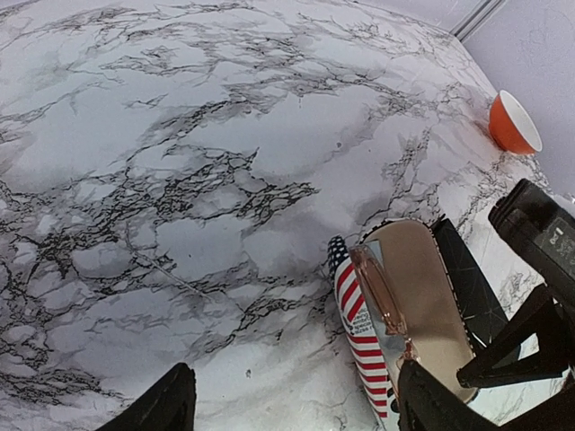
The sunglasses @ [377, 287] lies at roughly 18.4 cm from the camera.
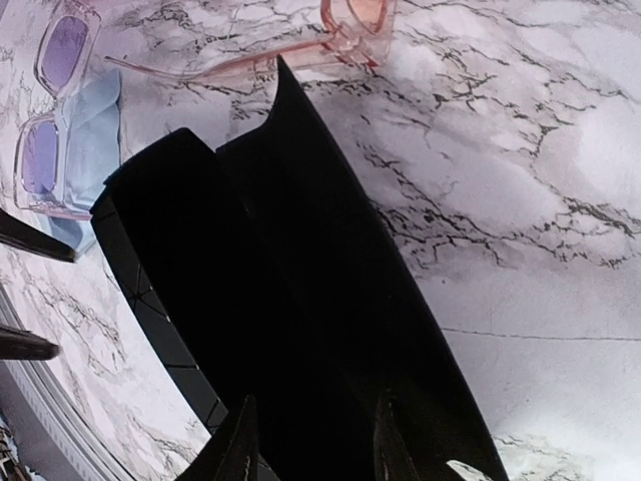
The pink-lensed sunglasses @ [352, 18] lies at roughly 12.4 cm from the camera.
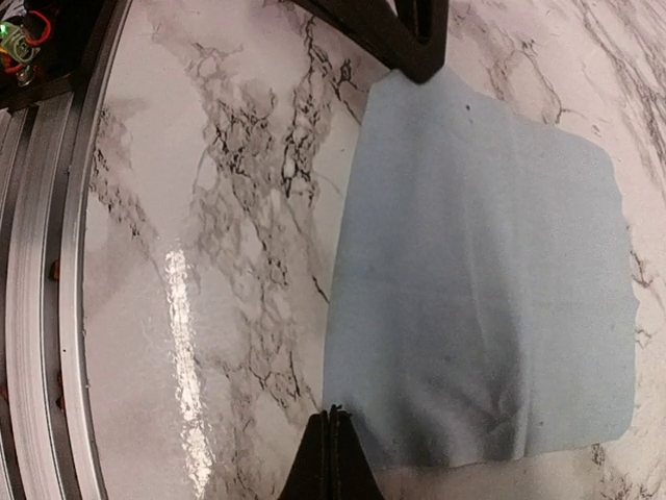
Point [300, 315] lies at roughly 10.7 cm from the camera.
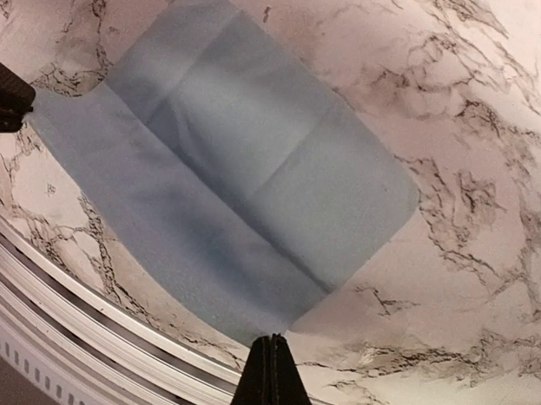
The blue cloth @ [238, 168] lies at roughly 11.7 cm from the camera.
